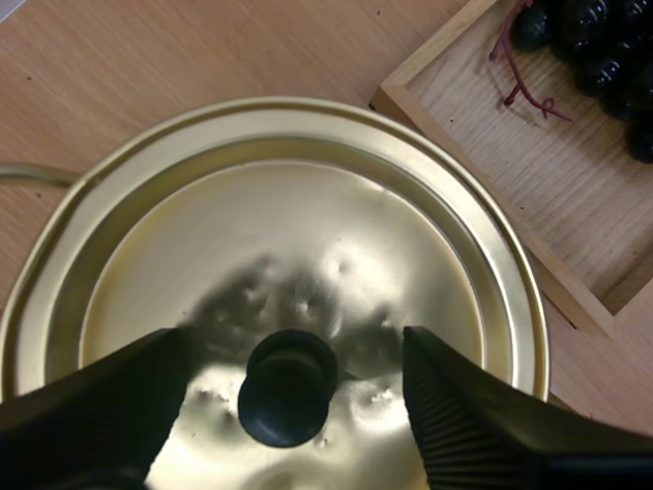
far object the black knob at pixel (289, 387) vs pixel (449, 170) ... Pixel (449, 170)
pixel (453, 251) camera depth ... 13 cm
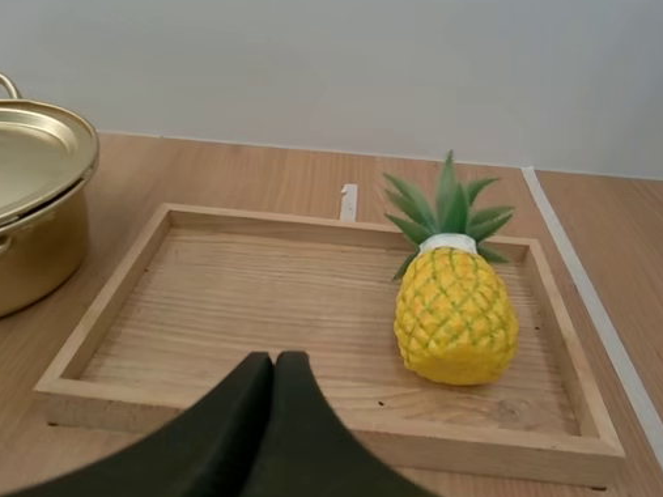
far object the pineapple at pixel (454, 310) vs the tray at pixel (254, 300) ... The tray
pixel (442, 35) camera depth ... 41 cm
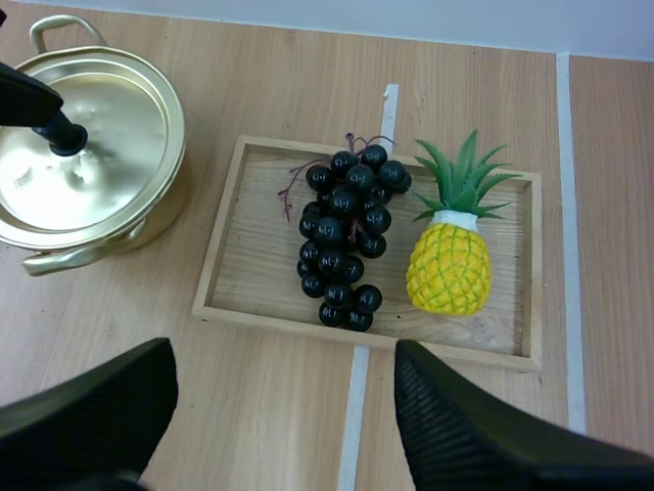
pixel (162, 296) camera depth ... 33 cm
